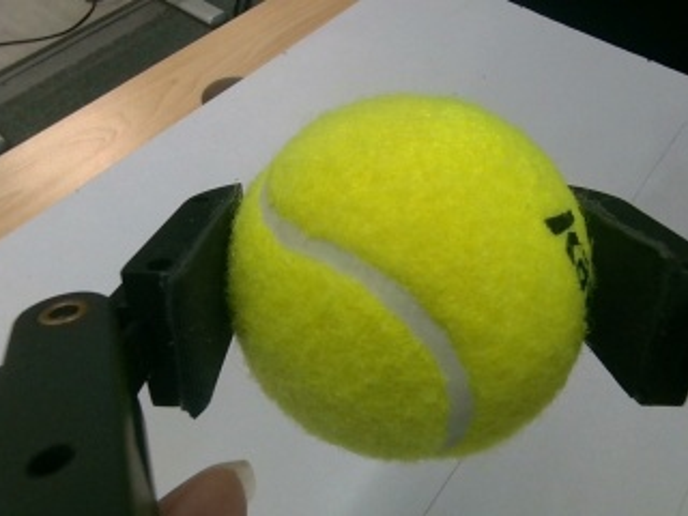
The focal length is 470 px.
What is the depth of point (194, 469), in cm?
22.1
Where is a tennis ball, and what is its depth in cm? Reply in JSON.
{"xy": [409, 265], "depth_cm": 7.2}
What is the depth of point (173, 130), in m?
0.347
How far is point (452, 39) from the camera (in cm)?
41.5
